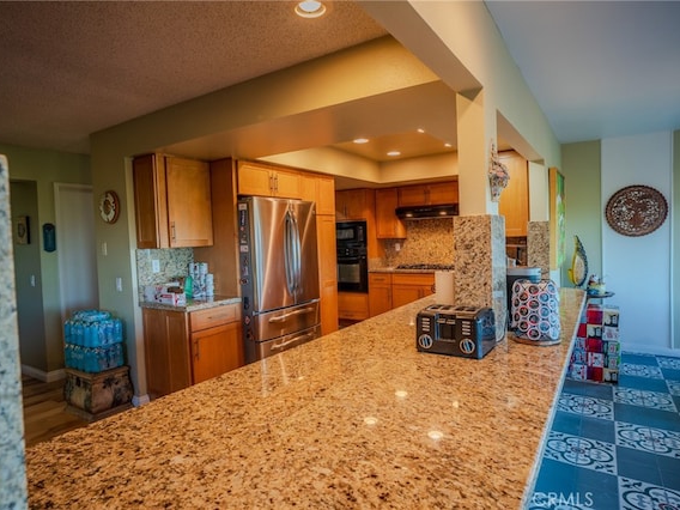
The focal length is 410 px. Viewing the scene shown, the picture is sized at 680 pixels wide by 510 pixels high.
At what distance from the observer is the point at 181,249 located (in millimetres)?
3734

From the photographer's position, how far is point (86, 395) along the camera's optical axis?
3247 mm

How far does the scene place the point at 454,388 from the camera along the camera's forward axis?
122 centimetres

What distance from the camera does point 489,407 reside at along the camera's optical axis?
109 centimetres

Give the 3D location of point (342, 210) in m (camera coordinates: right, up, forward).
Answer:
(0.04, 0.67, 6.14)

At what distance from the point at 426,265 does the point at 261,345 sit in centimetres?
321

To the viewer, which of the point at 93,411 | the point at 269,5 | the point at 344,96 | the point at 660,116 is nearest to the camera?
the point at 269,5

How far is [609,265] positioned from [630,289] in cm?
33

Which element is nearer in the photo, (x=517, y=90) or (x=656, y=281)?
(x=517, y=90)

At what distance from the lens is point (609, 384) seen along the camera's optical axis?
373 centimetres

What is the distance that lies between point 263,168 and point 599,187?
3858mm

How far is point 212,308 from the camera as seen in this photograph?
3.26 meters

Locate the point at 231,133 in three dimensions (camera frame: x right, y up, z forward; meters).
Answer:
(-0.70, 0.78, 2.65)

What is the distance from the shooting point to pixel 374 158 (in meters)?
5.19

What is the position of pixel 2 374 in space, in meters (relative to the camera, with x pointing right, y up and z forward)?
(-0.30, -0.11, 0.37)

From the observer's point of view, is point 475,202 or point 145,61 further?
point 145,61

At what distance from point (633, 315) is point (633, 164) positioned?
66.9 inches

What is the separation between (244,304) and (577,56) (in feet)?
9.48

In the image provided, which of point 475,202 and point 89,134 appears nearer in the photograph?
point 475,202

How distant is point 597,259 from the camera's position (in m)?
4.93

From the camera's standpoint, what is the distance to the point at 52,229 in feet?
13.5

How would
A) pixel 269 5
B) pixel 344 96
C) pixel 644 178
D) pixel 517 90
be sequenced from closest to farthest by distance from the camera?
1. pixel 269 5
2. pixel 344 96
3. pixel 517 90
4. pixel 644 178

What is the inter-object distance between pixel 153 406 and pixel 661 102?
4270mm
